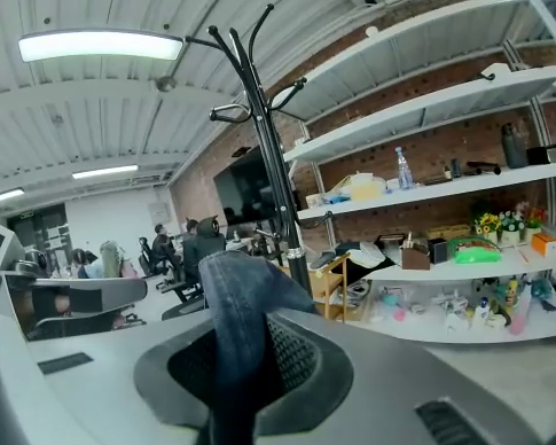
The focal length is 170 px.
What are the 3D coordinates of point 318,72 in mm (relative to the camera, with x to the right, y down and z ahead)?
(268, -881, 848)

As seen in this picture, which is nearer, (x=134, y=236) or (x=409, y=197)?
(x=409, y=197)

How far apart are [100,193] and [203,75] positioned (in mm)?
3808

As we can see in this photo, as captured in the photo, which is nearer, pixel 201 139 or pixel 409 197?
pixel 409 197

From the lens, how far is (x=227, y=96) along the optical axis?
6.667 ft

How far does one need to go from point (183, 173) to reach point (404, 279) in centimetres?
422.5

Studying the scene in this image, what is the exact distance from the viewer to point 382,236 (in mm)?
1391

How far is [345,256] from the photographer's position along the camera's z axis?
93.4 cm

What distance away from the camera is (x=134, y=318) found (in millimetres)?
1705

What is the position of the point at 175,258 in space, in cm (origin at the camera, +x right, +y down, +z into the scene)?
(-129.6, 47.1, 195.3)

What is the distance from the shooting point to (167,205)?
170.88 inches

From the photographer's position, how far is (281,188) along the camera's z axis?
43.5 cm

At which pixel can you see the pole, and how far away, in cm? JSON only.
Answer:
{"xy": [275, 186], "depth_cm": 43.8}

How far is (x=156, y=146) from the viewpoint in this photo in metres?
2.641

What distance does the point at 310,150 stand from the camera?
1.065 metres

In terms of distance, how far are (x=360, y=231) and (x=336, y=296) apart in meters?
0.645

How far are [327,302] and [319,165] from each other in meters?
1.273

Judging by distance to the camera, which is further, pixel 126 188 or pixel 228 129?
pixel 126 188
